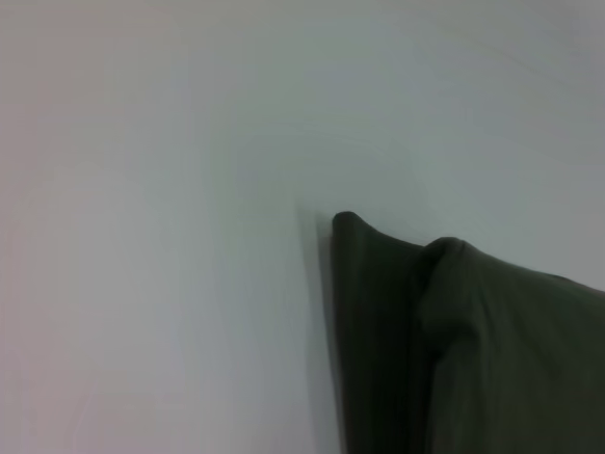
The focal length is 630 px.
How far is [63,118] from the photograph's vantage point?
22.1 cm

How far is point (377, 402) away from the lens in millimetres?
223

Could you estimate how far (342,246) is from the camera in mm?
249

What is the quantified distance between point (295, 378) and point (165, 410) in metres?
0.047

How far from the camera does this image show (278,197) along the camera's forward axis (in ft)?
0.833

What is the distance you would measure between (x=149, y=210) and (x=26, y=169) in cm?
4.1

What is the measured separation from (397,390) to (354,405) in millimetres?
17

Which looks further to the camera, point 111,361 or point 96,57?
point 96,57

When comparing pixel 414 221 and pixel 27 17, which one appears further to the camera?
pixel 414 221

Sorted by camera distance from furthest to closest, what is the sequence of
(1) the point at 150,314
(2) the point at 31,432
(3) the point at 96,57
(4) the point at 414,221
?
(4) the point at 414,221, (3) the point at 96,57, (1) the point at 150,314, (2) the point at 31,432

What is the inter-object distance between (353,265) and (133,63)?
11.8cm

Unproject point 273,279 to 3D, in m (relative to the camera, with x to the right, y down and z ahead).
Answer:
(-0.011, 0.020, 0.232)

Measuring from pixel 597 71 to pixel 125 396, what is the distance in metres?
0.449

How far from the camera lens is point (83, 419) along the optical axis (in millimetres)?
175

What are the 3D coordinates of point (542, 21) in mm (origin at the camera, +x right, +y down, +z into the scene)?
(182, -157, 487)

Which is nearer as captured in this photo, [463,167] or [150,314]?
[150,314]

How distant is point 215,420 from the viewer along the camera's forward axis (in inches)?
7.66

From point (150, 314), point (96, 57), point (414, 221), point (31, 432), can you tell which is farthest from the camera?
point (414, 221)

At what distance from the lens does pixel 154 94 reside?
248 mm

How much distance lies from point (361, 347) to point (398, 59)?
18.7 cm

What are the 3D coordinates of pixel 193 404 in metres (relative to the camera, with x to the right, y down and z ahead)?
(-0.033, 0.054, 0.194)

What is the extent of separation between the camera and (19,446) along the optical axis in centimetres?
16.4

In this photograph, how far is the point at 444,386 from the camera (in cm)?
22.2
